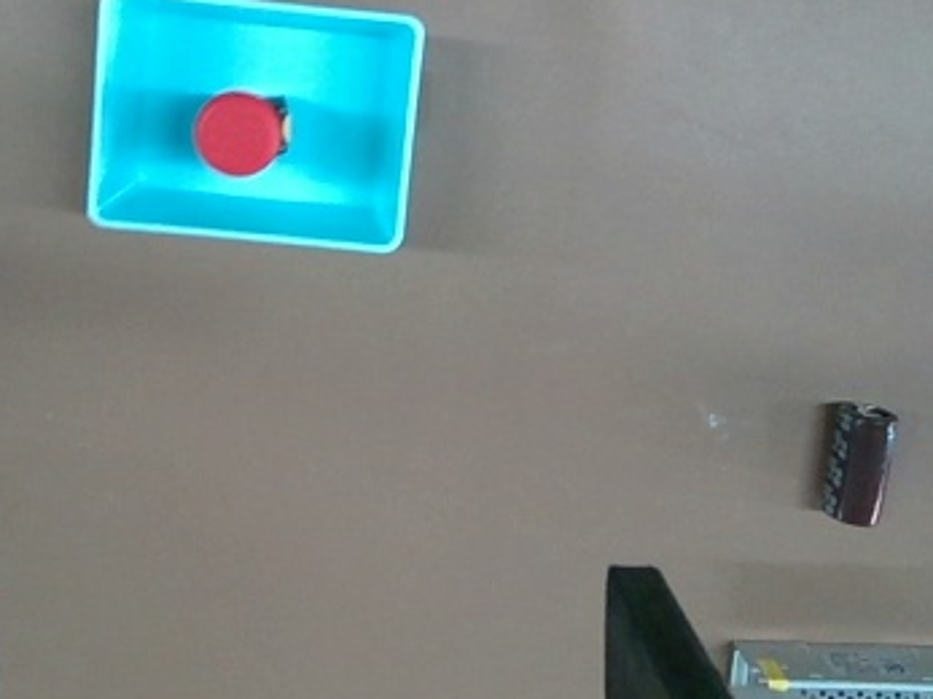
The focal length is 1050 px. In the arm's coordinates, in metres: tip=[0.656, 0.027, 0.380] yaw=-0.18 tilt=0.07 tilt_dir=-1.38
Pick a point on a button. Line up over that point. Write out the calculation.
Button: at (235, 135)
Going straight down, the gripper lands at: (331, 212)
Offset right in the picture ~ -0.041 m
Offset up in the picture ~ 0.045 m
Picture right, in the arm's axes = (cos(yaw), sin(yaw)) = (cos(-0.18), sin(-0.18)) = (0.984, -0.179)
Picture up, in the arm's axes = (-sin(yaw), cos(yaw)) = (0.179, 0.984)
Move = offset right * picture right + offset up * picture up = -0.041 * (0.984, -0.179) + 0.045 * (0.179, 0.984) = (-0.032, 0.052) m
Goal = tip + move = (0.656, 0.027) + (-0.032, 0.052) = (0.624, 0.079) m
Distance to move = sqrt((-0.032)**2 + 0.052**2) = 0.061 m
Lined up before the move (within 0.02 m)? 0.061 >= 0.02, so no
